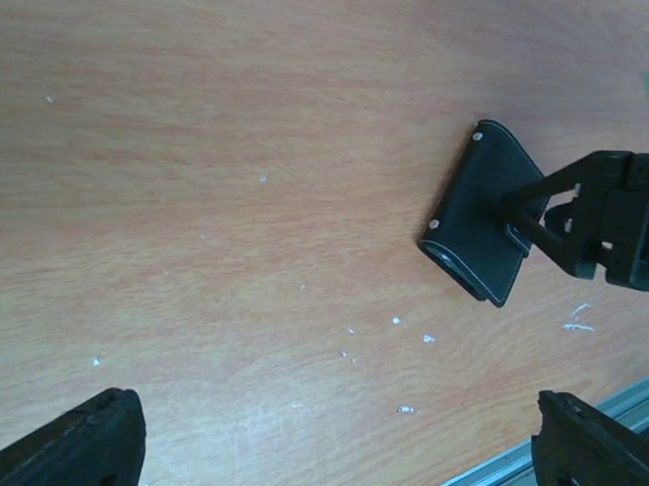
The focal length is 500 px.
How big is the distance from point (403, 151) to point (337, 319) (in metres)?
0.112

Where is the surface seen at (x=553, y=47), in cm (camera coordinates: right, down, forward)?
(18.7, -16.0, 39.9)

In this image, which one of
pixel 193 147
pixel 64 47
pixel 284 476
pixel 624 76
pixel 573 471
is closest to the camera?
pixel 573 471

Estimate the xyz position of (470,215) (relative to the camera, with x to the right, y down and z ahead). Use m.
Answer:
(0.093, -0.017, 0.314)

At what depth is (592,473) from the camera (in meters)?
0.071

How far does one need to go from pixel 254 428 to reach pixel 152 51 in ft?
0.614

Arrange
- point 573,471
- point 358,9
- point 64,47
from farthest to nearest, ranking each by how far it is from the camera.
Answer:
point 358,9 > point 64,47 > point 573,471

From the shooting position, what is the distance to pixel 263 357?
0.827 ft

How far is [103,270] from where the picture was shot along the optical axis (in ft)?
0.699

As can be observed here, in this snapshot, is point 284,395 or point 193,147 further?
point 284,395

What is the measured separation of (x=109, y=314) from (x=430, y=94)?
23.2cm

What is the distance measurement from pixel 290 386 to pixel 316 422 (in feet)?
0.086

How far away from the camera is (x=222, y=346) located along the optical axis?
0.791 ft

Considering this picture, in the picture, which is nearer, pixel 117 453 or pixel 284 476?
pixel 117 453

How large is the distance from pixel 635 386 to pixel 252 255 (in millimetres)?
410

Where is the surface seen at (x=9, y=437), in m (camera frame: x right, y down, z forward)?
(-0.122, 0.076, 0.193)

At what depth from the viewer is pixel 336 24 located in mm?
283

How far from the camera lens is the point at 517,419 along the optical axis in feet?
1.185

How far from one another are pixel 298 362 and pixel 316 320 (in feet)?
0.079

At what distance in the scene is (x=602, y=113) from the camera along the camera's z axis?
0.438 meters

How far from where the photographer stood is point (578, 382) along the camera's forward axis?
15.95 inches

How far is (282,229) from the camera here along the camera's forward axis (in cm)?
26.0

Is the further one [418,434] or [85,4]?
[418,434]
